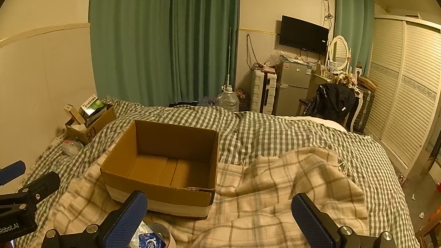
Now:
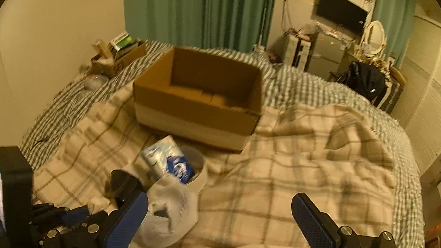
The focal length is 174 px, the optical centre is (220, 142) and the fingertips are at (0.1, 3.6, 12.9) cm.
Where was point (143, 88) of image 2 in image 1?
[109, 174]
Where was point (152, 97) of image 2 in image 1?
[118, 183]
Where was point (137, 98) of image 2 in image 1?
[106, 181]
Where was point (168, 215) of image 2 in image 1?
out of view
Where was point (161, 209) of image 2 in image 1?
out of view
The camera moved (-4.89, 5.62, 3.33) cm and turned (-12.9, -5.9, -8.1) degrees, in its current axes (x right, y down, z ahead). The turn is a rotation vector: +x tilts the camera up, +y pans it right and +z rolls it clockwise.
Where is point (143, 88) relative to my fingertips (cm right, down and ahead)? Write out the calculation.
Same point in image 1: (109, 174)
Lens distortion: too large to triangulate
Estimated depth ≈ 24.6 cm
Right of the camera ≈ -12.2 cm
Down from the camera ≈ -8.5 cm
From the fingertips = (right, down, depth) - fingertips = (-12.2, -8.5, 24.6) - (0.1, 3.6, 12.9) = (-12.3, -12.1, 11.7) cm
Would closing now pinch that exact spot? no
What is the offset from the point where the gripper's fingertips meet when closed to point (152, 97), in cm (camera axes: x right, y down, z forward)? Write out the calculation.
Same point in image 1: (118, 183)
Lens distortion: too large to triangulate
Estimated depth ≈ 25.6 cm
Right of the camera ≈ -10.8 cm
Down from the camera ≈ -7.1 cm
From the fingertips = (right, down, depth) - fingertips = (-10.8, -7.1, 25.6) - (0.1, 3.6, 12.9) = (-10.9, -10.7, 12.7) cm
Would closing now pinch that exact spot? no
